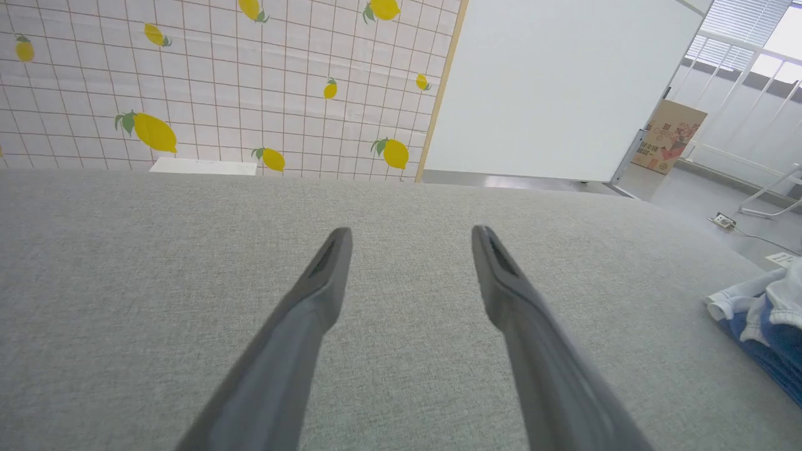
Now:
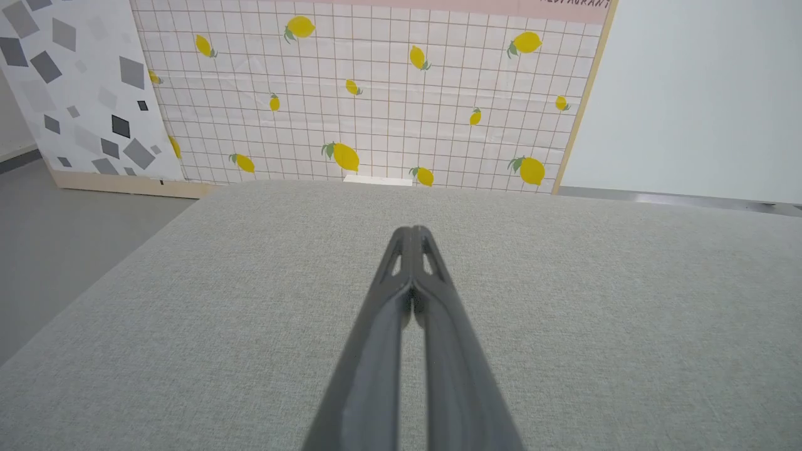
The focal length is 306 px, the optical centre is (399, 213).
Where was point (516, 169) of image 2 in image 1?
[380, 152]
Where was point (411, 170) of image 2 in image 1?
[254, 152]
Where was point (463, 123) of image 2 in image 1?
[316, 96]
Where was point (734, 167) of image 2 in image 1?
[561, 152]
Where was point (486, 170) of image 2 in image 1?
[347, 152]
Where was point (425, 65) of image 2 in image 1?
[261, 16]
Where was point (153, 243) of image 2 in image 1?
out of view
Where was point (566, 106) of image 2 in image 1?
[427, 86]
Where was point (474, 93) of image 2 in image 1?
[327, 60]
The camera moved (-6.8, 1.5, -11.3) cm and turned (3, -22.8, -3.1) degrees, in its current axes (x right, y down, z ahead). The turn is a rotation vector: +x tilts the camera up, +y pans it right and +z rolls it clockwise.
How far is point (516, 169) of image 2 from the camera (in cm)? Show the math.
In image 1: (380, 152)
Lens distortion: small
Corrected for the turn = (380, 152) rotated by (-3, 22.8, 3.1) degrees = (509, 168)
Shift in x = 509 - 516 = -7 px, too small to triangulate
Depth ≈ 94.3 cm
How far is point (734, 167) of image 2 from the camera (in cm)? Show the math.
In image 1: (561, 152)
Lens distortion: too large to triangulate
Depth ≈ 107.7 cm
